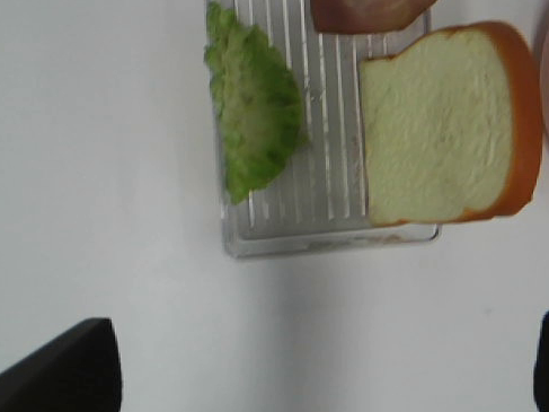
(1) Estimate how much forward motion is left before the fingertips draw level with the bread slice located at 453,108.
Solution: about 187mm
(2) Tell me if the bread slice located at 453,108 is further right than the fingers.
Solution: yes
